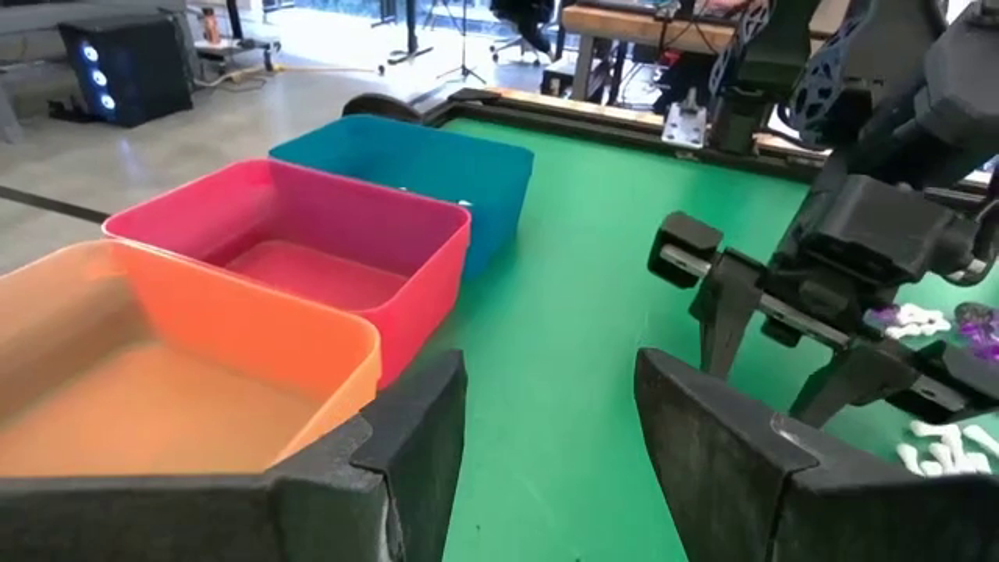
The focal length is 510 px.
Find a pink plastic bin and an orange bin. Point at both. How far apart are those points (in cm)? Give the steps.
Pink plastic bin: pixel (348, 242), depth ≈ 37.7 cm
Orange bin: pixel (181, 372), depth ≈ 28.0 cm
Offset across the image ≈ 10.3 cm
Depth offset = 37.7 - 28.0 = 9.7 cm
Straight-line distance = √(offset across the image² + depth offset²) = √(10.3² + 9.7²) = 14.1 cm
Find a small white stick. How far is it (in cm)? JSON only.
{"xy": [907, 451], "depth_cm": 28.2}
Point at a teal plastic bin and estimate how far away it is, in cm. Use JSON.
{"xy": [465, 170], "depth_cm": 45.7}
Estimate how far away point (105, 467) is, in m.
0.233
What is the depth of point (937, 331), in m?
0.374
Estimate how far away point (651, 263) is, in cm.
32.6
